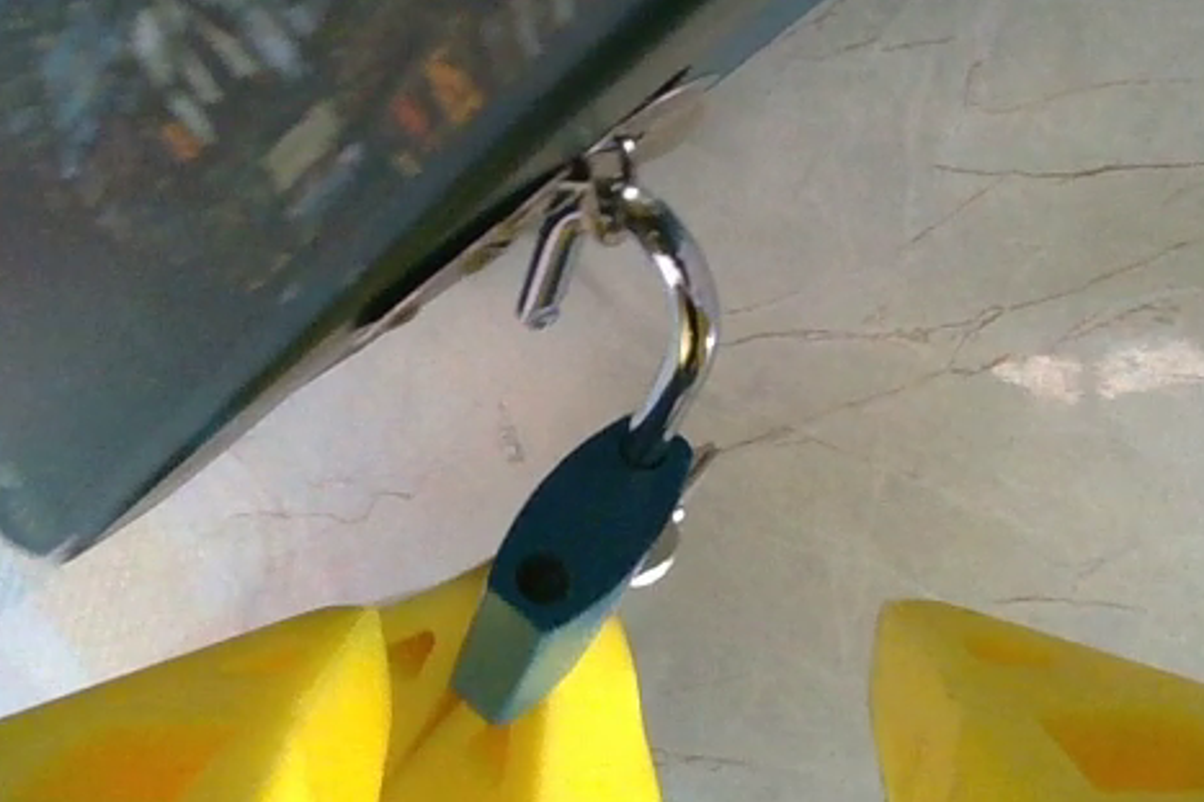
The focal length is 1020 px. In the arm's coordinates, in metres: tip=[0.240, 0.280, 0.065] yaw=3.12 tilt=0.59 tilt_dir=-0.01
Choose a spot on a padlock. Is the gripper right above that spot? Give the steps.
Padlock: at (571, 568)
Spot straight below the gripper: (855, 382)
Gap right in the picture ≈ -0.007 m
Gap up in the picture ≈ 0.006 m (as if seen from straight overhead; perspective puts the point's pixel below the landing spot)
Picture right, in the arm's axes = (cos(yaw), sin(yaw)) = (cos(3.12), sin(3.12)) = (-1.000, 0.022)
Picture up, in the arm's axes = (-sin(yaw), cos(yaw)) = (-0.022, -1.000)
Move = gap right * picture right + gap up * picture up = -0.007 * (-1.000, 0.022) + 0.006 * (-0.022, -1.000) = (0.007, -0.006) m
Goal = tip + move = (0.240, 0.280) + (0.007, -0.006) = (0.247, 0.274) m
Distance to move = sqrt(0.007^2 + (-0.006)^2) = 0.009 m
Lined up (within 0.02 m)? 0.009 < 0.02, so yes
